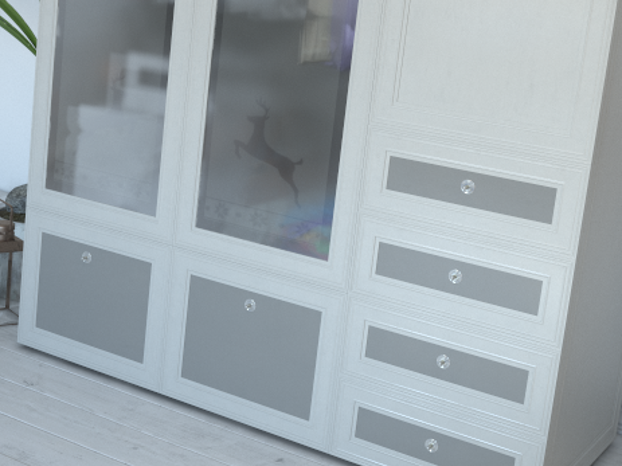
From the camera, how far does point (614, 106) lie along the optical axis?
96.5 inches

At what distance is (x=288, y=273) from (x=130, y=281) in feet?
1.52

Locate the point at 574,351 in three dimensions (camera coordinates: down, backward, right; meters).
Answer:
(0.24, -2.57, 0.54)

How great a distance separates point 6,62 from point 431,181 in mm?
2045

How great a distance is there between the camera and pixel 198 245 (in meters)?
2.85

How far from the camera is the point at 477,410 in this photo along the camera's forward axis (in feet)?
8.42

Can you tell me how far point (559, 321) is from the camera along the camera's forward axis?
245 cm

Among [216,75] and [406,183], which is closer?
[406,183]

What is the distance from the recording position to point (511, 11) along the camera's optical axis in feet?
7.86

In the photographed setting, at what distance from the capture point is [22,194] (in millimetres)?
3590

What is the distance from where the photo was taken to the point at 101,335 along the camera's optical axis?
9.99 feet

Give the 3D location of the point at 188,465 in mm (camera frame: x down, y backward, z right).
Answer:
(510, -2635, -270)

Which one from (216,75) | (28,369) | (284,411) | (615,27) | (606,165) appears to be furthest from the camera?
(216,75)

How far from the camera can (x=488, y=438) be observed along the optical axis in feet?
8.42

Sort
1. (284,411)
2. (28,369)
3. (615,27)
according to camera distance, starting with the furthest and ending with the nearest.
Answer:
(28,369) > (284,411) > (615,27)

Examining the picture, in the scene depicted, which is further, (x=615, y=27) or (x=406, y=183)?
(x=406, y=183)

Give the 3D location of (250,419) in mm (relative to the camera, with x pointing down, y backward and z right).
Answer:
(442, -2853, -145)

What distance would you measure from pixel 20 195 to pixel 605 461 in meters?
1.82

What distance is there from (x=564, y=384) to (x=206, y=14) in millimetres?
1133

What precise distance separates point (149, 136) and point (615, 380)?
3.06m

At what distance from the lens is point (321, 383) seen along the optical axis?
2.74 metres

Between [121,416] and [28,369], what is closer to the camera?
[121,416]

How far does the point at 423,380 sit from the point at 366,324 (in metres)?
0.17
